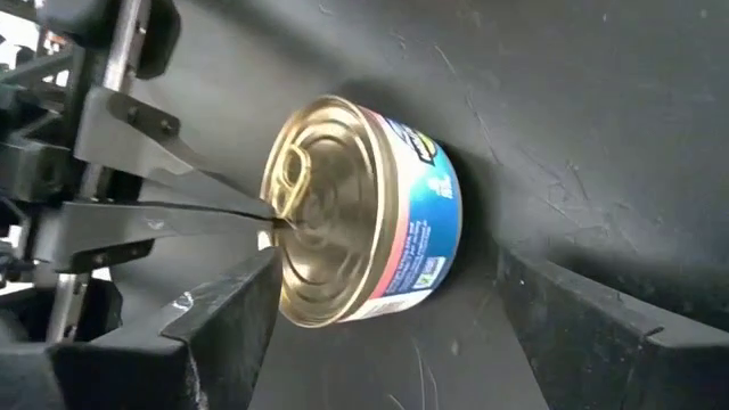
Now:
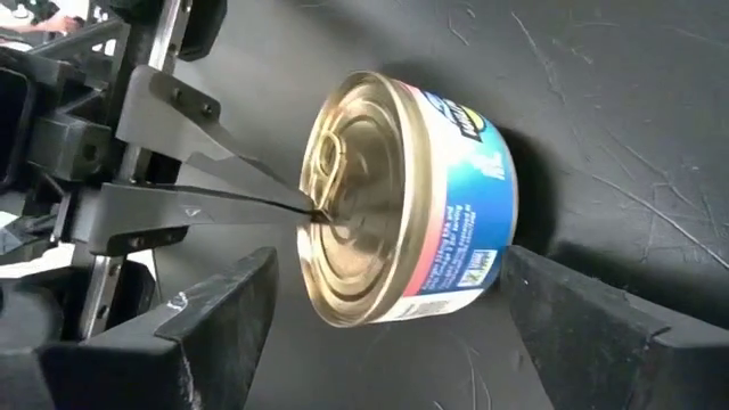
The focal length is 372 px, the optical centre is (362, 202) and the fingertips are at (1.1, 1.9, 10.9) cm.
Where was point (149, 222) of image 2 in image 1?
[113, 238]
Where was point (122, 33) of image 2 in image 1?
[77, 57]
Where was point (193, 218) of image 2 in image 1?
[157, 231]
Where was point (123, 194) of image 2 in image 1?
[85, 211]
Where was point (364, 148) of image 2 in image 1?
[330, 164]
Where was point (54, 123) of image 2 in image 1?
[10, 146]
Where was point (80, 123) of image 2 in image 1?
[37, 145]
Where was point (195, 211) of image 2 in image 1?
[159, 224]
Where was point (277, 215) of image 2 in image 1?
[241, 224]
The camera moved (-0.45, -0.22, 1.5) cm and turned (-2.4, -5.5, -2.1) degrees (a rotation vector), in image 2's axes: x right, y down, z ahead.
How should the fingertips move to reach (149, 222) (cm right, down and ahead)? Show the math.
Match in image 1: (113, 238)
Lens distortion: small, but the parallax is too slight for a reliable depth
Depth ≈ 15.1 cm
Right of the camera = (x - centre x) × depth / focal length = (149 - 362) × 15.1 / 372 = -8.6 cm
Down from the camera = (y - centre y) × depth / focal length = (222 - 202) × 15.1 / 372 = 0.8 cm
From the fingertips = (right, down, depth) - fingertips = (-8.6, 0.8, 15.1) - (1.1, 1.9, 10.9) = (-9.7, -1.1, 4.2) cm
Between the fingers? no
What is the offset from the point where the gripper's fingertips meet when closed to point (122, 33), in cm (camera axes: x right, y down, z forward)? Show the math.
Match in image 1: (77, 57)
Lens distortion: small
Corrected for the turn = (77, 57) rotated by (2.4, 5.5, 2.1) degrees = (131, 40)
Shift in x = 131 - 122 = 9 px, too small to triangulate
Depth ≈ 15.1 cm
Right of the camera ≈ -9.9 cm
Down from the camera ≈ -7.0 cm
From the fingertips = (right, down, depth) - fingertips = (-9.9, -7.0, 15.1) - (1.1, 1.9, 10.9) = (-11.0, -8.9, 4.2) cm
Between the fingers? no
